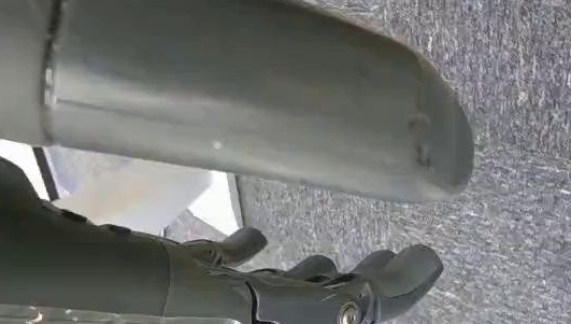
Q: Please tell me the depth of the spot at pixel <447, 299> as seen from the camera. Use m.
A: 0.785
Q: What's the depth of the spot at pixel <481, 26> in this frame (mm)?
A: 573
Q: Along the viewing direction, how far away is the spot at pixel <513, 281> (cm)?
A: 67.5
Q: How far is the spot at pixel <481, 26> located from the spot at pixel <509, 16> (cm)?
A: 3.7
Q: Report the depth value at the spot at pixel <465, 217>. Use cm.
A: 69.9
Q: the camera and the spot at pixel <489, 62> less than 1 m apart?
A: Yes.
